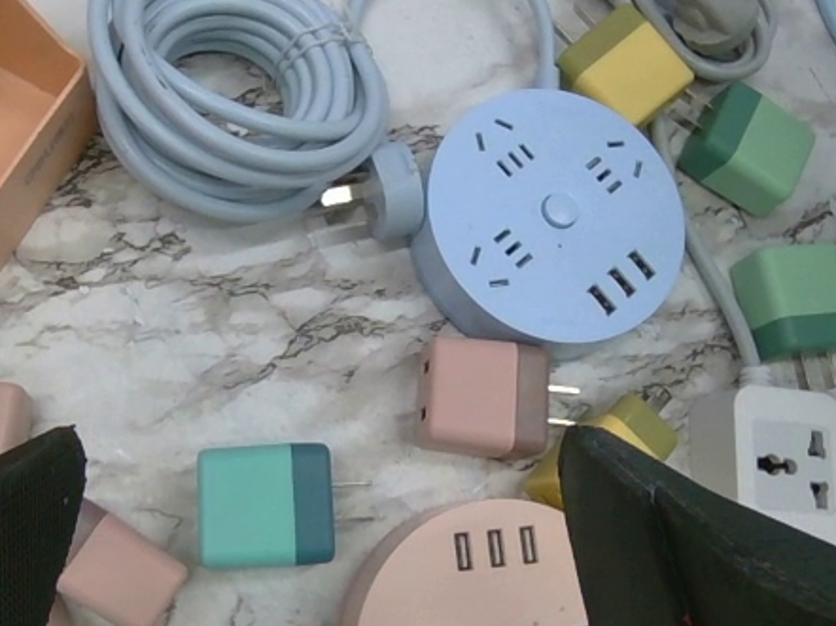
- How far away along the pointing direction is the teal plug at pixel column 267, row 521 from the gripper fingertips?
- Approximately 4.8 centimeters
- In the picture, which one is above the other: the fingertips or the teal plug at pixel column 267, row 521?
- The fingertips
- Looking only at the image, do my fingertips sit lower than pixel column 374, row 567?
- No
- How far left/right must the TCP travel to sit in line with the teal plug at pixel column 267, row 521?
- Left 2.4 centimeters
